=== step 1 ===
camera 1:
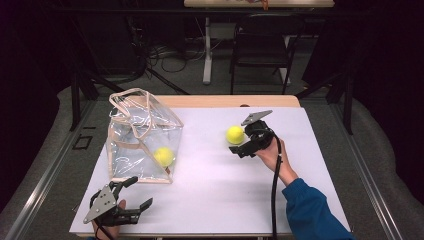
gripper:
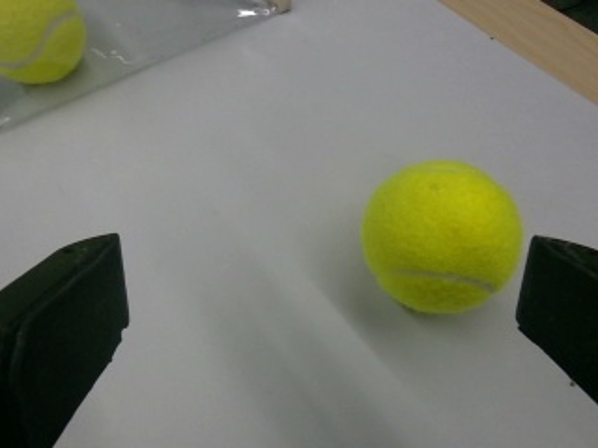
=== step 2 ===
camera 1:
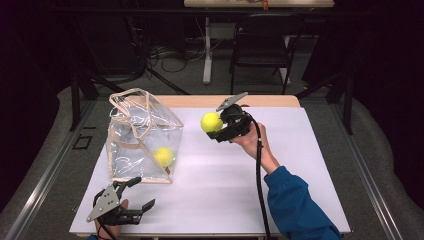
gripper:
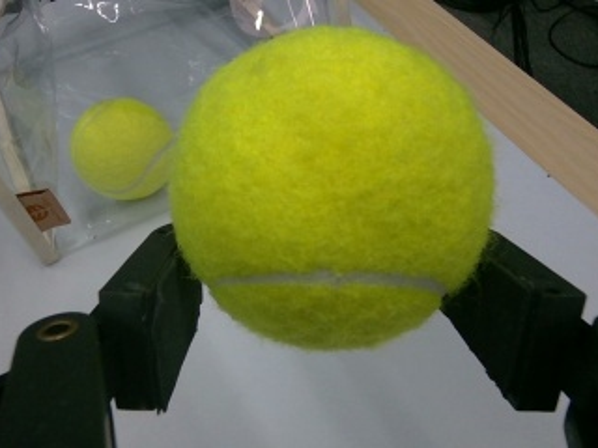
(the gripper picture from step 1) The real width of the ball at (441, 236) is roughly 6 cm.
